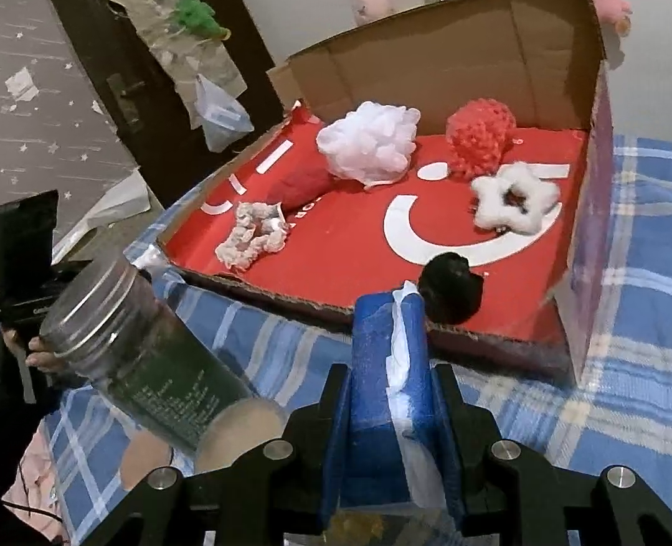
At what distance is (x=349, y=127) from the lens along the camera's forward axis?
32.5 centimetres

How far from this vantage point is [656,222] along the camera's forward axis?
175 millimetres

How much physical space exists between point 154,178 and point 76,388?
3.891 feet

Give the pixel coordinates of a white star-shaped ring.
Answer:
(513, 202)

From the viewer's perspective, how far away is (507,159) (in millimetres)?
294

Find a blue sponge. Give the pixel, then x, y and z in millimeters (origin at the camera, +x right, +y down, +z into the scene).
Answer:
[373, 373], at (11, 30, 111)

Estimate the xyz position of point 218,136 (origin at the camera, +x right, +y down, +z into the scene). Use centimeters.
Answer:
(-47.5, -53.7, 141.2)

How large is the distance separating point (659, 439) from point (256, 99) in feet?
5.96

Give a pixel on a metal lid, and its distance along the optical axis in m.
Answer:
[88,304], 0.129 m

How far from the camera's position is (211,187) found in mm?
387

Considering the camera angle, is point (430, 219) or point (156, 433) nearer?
point (156, 433)

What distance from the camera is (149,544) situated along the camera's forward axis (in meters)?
0.05

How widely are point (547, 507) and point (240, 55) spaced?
1847mm

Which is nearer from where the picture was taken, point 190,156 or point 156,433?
point 156,433

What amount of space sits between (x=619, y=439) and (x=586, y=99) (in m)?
0.28

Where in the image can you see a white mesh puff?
(370, 140)

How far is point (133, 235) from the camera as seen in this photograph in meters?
1.26

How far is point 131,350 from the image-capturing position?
0.14 m

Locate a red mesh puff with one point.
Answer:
(482, 134)

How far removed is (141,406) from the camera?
15.3 centimetres

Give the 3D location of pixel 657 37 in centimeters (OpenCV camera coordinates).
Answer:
(87.4, -68.9, 63.6)

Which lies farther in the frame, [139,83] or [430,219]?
[139,83]

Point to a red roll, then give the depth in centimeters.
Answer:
(304, 187), 37.3 centimeters
